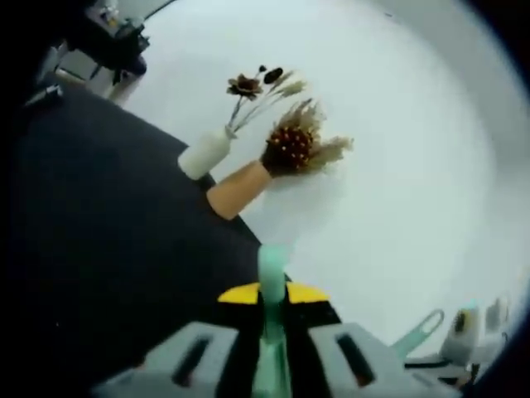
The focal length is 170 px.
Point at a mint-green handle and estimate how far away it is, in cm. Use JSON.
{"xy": [271, 270], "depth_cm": 8.1}
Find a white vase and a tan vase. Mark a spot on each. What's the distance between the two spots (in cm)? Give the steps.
White vase: at (203, 153), depth ≈ 34.4 cm
Tan vase: at (236, 189), depth ≈ 35.9 cm
Gap across the image ≈ 10.6 cm
Depth gap = 35.9 − 34.4 = 1.5 cm
Distance = √(gap across the image² + depth gap²) = √(10.6² + 1.5²) = 10.7 cm
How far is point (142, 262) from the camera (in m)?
0.12
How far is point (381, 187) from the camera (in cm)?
48.1
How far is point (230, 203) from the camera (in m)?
0.36
